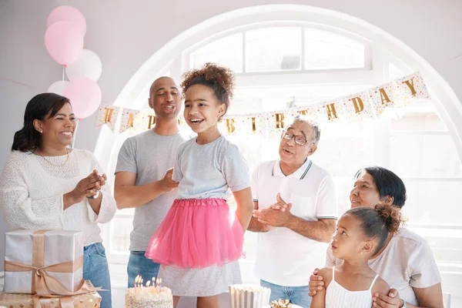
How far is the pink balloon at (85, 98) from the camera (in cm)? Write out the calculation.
Endpoints: (75, 77), (93, 113)
Physical size: about 22.8 cm
Size in the image = sqrt((93 - 75)^2 + (113 - 77)^2) = 40 px
Focal length: about 510 px
Distance = focal length * physical size / size in the image = 510 * 22.8 / 40 = 290.7 cm
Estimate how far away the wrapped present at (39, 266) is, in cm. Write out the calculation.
Endpoints: (4, 262), (82, 262)
Physical size: about 25.2 cm
Size in the image = 82 - 4 = 78 px
Distance = focal length * physical size / size in the image = 510 * 25.2 / 78 = 164.8 cm
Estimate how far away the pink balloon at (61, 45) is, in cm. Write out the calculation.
Endpoints: (63, 20), (63, 65)
Physical size: about 25.4 cm
Size in the image = 65 - 20 = 45 px
Distance = focal length * physical size / size in the image = 510 * 25.4 / 45 = 287.9 cm
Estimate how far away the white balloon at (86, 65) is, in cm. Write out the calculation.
Endpoints: (66, 68), (102, 68)
Physical size: about 21.8 cm
Size in the image = 102 - 66 = 36 px
Distance = focal length * physical size / size in the image = 510 * 21.8 / 36 = 308.8 cm
